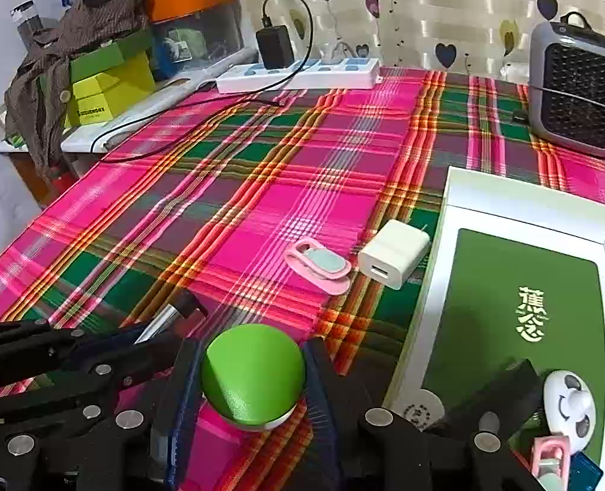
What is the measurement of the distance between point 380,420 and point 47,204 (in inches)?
50.93

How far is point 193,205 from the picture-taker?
327mm

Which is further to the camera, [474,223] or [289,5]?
[289,5]

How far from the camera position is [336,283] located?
0.772 feet

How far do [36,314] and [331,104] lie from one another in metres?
0.41

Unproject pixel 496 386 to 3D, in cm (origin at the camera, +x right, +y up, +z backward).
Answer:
(9.2, -6.3, -14.4)

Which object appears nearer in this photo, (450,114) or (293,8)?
(450,114)

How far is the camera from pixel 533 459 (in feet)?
0.41

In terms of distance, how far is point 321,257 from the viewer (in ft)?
0.75

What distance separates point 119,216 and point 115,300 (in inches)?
4.68

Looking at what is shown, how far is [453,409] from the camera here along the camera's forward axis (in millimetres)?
143

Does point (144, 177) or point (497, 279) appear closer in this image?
point (497, 279)

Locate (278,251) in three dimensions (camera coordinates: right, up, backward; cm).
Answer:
(-1.7, -0.4, -26.8)

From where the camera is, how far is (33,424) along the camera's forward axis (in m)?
0.09

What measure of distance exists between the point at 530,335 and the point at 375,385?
0.326 ft

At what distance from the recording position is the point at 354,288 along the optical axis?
9.20 inches

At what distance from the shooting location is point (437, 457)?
0.07 meters

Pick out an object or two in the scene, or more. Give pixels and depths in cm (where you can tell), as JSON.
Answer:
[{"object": "grey mini heater", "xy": [579, 87]}, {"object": "pink clip", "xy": [320, 265], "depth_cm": 22.4}, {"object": "green box", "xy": [526, 310], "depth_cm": 19.5}, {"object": "white charger cube", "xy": [390, 252], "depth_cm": 22.4}, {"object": "white power strip", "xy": [298, 76], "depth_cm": 49.7}]
